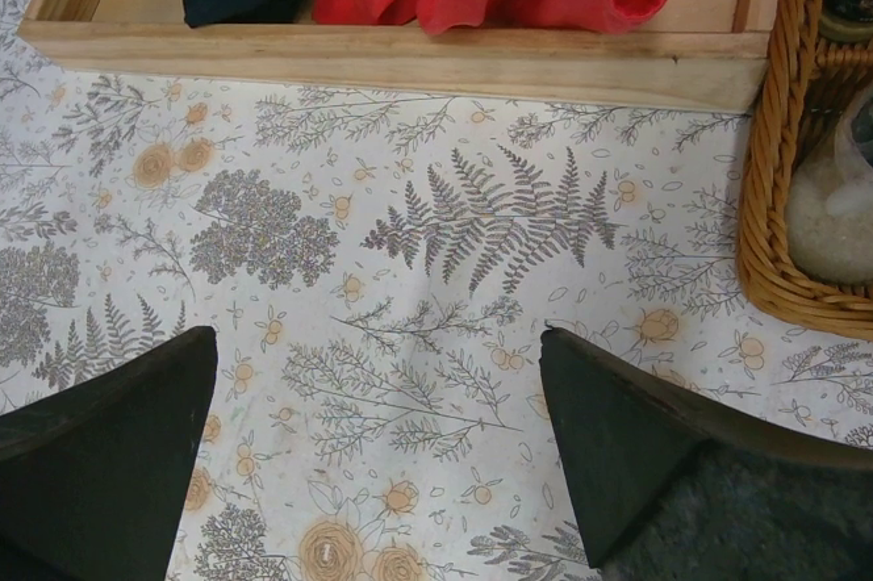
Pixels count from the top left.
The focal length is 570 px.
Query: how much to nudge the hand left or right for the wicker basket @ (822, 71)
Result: 20.9 centimetres right
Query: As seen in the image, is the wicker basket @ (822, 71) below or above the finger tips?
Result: above
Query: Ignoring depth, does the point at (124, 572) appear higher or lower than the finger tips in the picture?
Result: lower
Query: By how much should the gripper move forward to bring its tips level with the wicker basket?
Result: 16.2 centimetres
